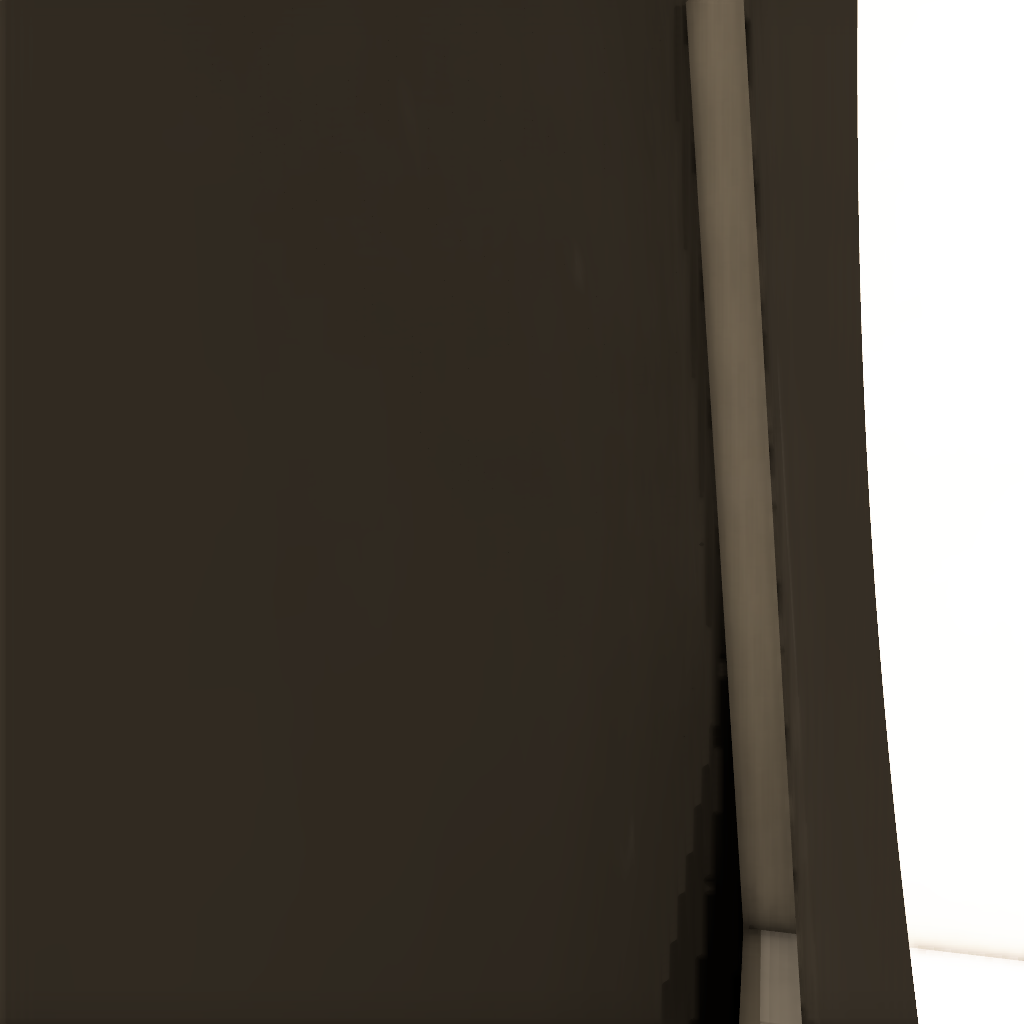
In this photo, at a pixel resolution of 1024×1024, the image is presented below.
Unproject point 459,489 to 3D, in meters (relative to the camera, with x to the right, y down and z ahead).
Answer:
(-0.010, -0.004, 0.149)

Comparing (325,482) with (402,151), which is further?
(402,151)

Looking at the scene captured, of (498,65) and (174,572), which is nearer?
(174,572)

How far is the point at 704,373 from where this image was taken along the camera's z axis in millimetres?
796

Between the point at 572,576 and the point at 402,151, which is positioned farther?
the point at 572,576

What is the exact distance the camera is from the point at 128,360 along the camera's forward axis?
0.073 metres

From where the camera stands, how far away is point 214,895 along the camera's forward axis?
0.080m

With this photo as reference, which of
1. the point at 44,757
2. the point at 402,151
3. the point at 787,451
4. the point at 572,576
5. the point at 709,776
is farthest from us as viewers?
the point at 709,776

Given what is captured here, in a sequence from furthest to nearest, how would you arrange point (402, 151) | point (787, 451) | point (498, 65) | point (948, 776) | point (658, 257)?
1. point (948, 776)
2. point (658, 257)
3. point (498, 65)
4. point (402, 151)
5. point (787, 451)

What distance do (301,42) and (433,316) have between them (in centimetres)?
4.9

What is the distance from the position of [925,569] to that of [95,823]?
2.909 feet

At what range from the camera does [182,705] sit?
0.253 feet

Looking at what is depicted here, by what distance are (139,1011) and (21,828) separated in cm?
2.4

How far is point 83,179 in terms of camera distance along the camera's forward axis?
6.9 cm

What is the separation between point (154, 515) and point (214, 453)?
0.037ft

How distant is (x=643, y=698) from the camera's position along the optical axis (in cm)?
33.6

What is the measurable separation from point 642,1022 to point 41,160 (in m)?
0.337

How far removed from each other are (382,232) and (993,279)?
2.755 feet

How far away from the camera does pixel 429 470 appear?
136mm

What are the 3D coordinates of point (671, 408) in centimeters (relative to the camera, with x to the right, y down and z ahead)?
(10.5, -6.8, 49.6)

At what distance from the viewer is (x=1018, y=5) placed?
0.736 meters

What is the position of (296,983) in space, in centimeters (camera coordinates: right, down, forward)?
(-2.6, 5.8, 9.2)

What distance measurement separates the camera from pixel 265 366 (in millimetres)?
93
